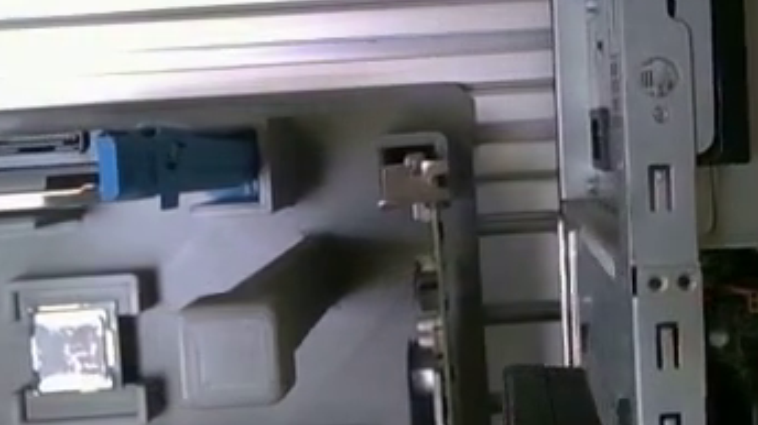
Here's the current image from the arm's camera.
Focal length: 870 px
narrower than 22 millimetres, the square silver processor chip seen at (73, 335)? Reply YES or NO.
NO
